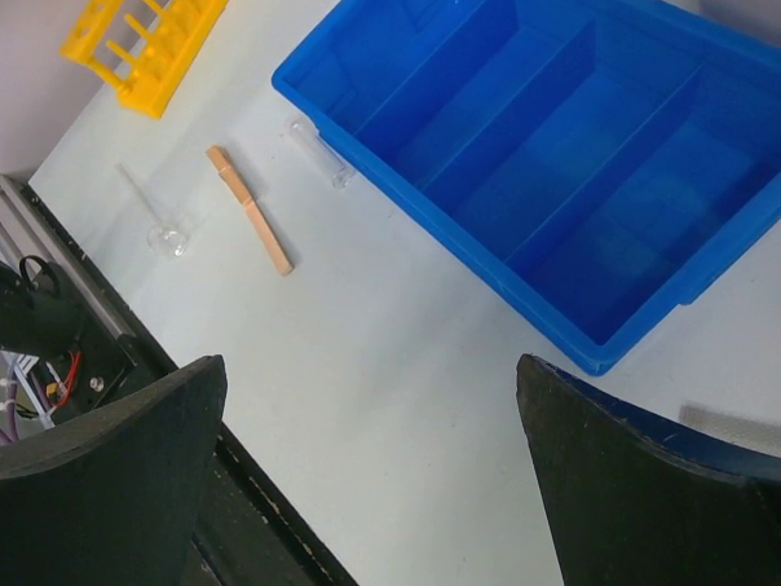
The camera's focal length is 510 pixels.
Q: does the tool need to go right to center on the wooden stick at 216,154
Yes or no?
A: no
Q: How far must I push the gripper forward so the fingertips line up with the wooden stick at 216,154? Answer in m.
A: Something like 0.372 m.
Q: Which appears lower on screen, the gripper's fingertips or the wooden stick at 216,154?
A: The gripper's fingertips are lower in the image.
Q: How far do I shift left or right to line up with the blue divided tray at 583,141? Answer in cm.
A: From here, 16.4 cm to the right.
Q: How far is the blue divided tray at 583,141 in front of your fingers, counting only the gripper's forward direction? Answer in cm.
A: Still 26.3 cm.
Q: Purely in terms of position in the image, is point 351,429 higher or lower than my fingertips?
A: Point 351,429 is lower in the image.
